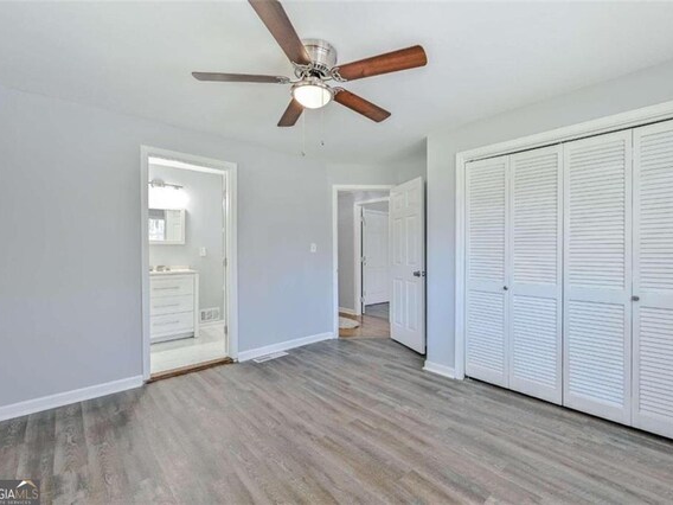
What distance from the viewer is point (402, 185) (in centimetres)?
403

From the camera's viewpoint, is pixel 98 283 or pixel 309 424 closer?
pixel 309 424

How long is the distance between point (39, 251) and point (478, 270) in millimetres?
3526

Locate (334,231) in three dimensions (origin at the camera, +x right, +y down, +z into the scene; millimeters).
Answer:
(-20, -278, 4431)

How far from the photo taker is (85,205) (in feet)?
8.87

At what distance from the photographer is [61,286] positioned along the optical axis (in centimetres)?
261

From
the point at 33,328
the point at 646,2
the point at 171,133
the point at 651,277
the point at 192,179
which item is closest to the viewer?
the point at 646,2

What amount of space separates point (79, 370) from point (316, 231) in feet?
8.86

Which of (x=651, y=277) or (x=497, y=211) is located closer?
(x=651, y=277)

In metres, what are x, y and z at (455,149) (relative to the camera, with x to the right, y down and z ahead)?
(1.11, -0.95, 3.04)

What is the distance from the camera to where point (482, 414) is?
2.38 m

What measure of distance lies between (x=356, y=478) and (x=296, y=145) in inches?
123

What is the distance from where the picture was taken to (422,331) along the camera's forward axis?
12.2ft

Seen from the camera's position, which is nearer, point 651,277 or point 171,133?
point 651,277

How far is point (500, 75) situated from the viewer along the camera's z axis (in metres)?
2.15

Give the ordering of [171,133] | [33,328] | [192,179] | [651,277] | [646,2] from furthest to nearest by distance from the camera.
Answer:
1. [192,179]
2. [171,133]
3. [33,328]
4. [651,277]
5. [646,2]

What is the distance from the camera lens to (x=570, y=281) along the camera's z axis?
7.93 ft

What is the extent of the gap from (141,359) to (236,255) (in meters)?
1.27

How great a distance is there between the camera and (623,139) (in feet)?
7.09

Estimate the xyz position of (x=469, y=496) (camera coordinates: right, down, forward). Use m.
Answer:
(0.65, 1.18, 1.59)

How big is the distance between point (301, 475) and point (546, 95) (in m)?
3.01

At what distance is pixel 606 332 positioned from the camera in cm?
226

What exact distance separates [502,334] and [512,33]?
220 cm
